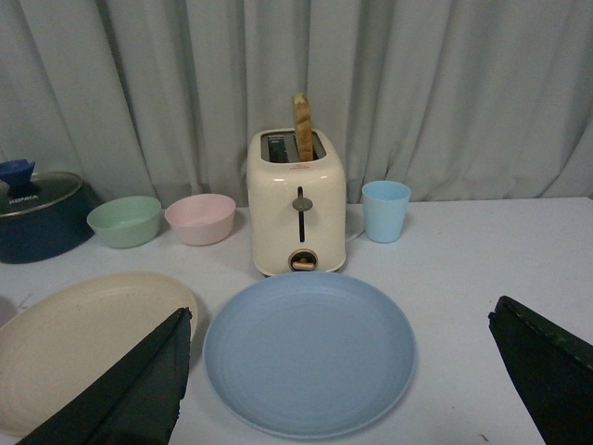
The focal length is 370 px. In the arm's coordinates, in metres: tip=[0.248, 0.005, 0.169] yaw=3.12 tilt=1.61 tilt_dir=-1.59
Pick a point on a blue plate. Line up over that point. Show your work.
Blue plate: at (308, 352)
Going straight down, the gripper lands: below the image
Error right in the image ≈ -0.005 m
Error up in the image ≈ 0.218 m
Image right, in the arm's axes = (cos(yaw), sin(yaw)) = (cos(3.12), sin(3.12)) = (-1.000, 0.022)
Image up, in the arm's axes = (-sin(yaw), cos(yaw)) = (-0.022, -1.000)
Move = error right × image right + error up × image up = -0.005 × (-1.000, 0.022) + 0.218 × (-0.022, -1.000) = (0.000, -0.218) m
New position = tip + move = (0.248, 0.005) + (0.000, -0.218) = (0.248, -0.213) m
Length of the move = √(0.000² + (-0.218)²) = 0.218 m
Lined up before moving (within 0.02 m)? 0.218 ≥ 0.02, so no
